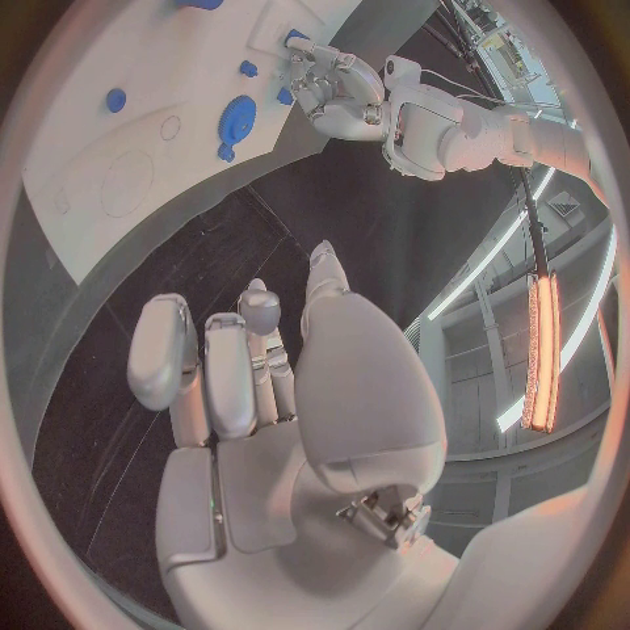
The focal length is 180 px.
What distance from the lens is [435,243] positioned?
904 millimetres

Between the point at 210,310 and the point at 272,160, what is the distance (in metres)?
0.556

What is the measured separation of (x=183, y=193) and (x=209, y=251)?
0.604 meters

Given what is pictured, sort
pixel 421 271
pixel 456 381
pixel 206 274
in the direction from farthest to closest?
pixel 456 381
pixel 421 271
pixel 206 274

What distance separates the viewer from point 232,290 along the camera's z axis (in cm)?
77.3

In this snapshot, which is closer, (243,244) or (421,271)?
(243,244)

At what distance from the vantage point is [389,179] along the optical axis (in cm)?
78.0

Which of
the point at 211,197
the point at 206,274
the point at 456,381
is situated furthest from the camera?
the point at 456,381

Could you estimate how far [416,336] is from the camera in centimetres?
179.7

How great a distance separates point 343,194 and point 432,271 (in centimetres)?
70.5

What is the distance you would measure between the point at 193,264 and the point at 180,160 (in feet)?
2.139

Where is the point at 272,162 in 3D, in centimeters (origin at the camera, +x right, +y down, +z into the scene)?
(-9.2, -30.7, 37.8)

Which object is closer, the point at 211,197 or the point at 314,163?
the point at 211,197

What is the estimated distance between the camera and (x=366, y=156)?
73.8 centimetres

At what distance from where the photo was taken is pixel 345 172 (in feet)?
2.584

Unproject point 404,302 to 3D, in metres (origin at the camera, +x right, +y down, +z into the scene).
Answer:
(0.665, -0.066, 1.124)

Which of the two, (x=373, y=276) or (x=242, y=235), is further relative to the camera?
(x=373, y=276)

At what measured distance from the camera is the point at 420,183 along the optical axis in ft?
2.486

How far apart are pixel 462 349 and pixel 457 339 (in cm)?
17.4

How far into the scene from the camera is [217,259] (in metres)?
0.747

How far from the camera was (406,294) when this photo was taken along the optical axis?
109.2 cm

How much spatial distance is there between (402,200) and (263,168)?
80.5cm

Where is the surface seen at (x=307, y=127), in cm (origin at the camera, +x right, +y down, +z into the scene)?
(-0.3, -40.2, 37.7)
